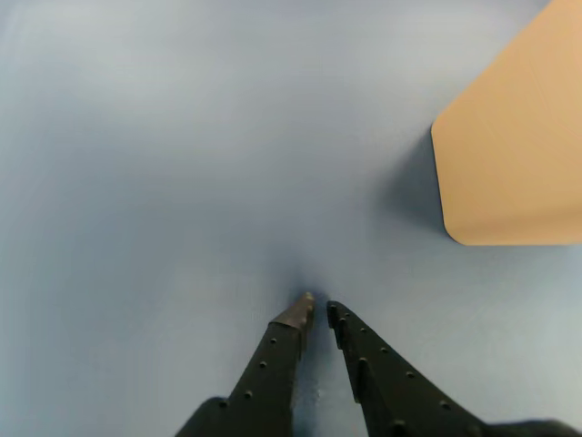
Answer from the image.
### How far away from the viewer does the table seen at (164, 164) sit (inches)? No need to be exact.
About 5 inches from the camera.

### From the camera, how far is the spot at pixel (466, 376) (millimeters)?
125 millimeters or so.

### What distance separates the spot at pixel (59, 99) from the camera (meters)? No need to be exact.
I'd estimate 0.14 meters.

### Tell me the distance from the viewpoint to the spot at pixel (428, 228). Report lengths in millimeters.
The camera is 130 millimeters from the spot at pixel (428, 228).

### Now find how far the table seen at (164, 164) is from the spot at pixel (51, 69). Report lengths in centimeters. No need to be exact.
That's roughly 10 centimeters.

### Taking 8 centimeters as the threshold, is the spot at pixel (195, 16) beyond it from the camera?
Yes.

